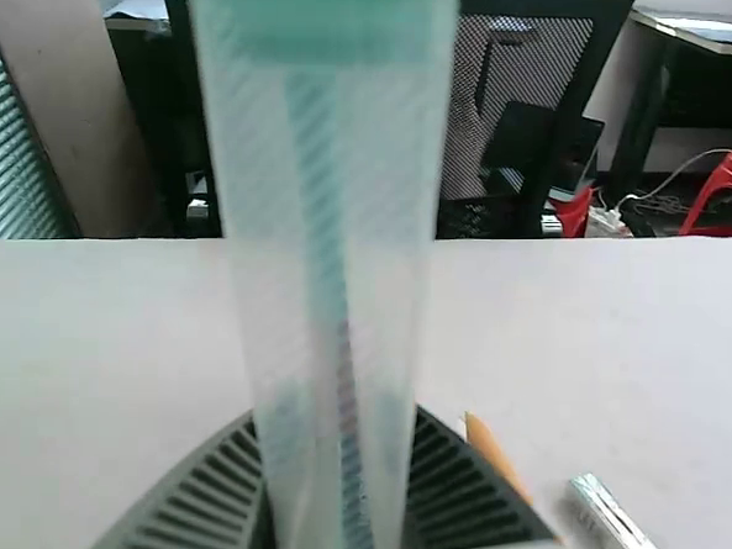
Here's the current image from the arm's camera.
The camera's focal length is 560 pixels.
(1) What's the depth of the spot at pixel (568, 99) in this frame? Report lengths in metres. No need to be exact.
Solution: Its depth is about 0.63 m.
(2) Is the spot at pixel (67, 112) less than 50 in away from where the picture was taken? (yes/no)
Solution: yes
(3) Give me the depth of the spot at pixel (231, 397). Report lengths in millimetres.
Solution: 341 mm.
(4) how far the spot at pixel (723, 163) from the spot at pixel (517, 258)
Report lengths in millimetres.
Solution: About 1473 mm.
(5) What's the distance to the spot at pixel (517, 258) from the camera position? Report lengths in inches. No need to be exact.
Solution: 19 in or so.
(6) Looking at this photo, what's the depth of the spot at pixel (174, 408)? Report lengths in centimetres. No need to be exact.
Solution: It's 33 cm away.
